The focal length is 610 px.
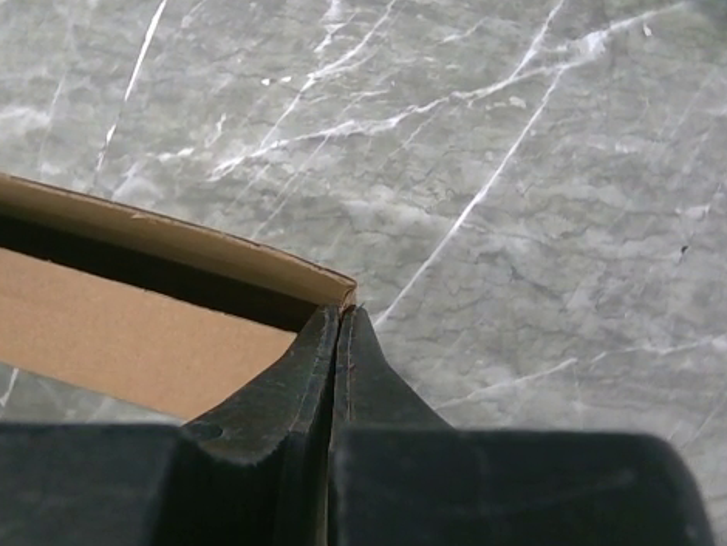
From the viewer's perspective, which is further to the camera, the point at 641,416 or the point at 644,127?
the point at 644,127

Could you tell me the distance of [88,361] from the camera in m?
0.16

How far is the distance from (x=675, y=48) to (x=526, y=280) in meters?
0.15

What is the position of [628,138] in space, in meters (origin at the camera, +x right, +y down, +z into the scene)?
(0.137, -0.070, 0.312)

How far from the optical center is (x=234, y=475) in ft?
0.14

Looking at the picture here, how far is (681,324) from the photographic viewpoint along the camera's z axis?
0.969 feet

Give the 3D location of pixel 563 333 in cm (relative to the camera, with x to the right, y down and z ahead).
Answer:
(9.6, 2.9, 29.4)

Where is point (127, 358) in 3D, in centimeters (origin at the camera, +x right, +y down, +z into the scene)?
(-6.3, 2.3, 16.2)

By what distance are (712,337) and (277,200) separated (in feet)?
0.73

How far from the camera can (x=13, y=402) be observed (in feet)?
0.94

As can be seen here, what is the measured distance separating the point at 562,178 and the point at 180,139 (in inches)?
7.75

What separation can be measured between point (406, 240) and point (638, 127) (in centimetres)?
13.6

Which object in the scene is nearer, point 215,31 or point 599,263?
point 599,263

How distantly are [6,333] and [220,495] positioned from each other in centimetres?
15.2

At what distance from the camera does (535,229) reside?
0.995 ft

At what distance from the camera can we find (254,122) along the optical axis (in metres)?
0.31

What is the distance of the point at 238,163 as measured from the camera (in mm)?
308

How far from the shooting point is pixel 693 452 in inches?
11.23

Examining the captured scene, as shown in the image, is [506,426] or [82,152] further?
[82,152]

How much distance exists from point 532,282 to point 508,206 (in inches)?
1.57

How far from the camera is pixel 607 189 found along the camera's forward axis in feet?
1.01
